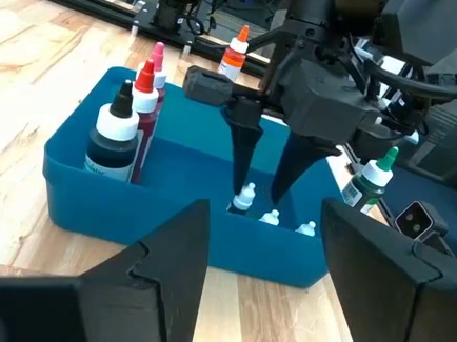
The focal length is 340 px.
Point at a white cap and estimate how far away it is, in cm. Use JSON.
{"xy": [116, 127], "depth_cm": 23.2}
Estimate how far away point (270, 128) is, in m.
0.416
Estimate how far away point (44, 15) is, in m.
0.580
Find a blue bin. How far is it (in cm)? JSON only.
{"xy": [110, 209], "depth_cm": 24.6}
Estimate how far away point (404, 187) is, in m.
1.359
